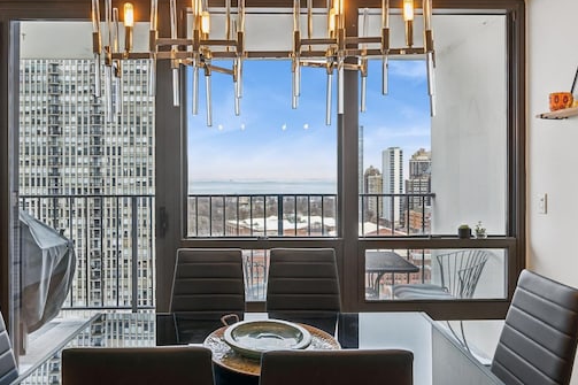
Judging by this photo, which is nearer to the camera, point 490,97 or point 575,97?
point 575,97

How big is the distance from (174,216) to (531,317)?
7.08 feet

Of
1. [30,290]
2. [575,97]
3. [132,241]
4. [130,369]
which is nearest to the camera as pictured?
[130,369]

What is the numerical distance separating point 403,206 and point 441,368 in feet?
5.74

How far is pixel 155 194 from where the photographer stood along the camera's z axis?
3.04 m

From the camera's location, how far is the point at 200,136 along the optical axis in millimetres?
3138

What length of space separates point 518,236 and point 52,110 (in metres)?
3.39

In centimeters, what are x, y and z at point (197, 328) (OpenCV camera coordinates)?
(-41, 61, 200)

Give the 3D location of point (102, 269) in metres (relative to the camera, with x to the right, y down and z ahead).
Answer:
(-1.64, 0.68, 3.90)

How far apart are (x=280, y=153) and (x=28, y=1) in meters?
2.00

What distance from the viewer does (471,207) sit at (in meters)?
3.31

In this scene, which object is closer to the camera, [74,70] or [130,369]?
[130,369]

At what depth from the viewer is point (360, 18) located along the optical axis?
3.10m

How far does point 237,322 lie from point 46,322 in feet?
6.66

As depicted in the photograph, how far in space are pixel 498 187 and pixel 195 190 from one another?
215 cm

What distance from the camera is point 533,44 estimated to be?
305 cm

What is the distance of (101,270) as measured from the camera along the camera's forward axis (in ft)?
12.8

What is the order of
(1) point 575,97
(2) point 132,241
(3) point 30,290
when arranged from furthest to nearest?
(2) point 132,241
(3) point 30,290
(1) point 575,97

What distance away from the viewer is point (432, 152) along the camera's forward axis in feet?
10.8

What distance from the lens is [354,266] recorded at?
3127mm

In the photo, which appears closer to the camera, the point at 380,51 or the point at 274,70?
the point at 380,51

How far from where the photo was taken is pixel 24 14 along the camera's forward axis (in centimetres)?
289

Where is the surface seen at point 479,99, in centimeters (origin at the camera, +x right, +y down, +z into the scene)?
(138, -68, 331)
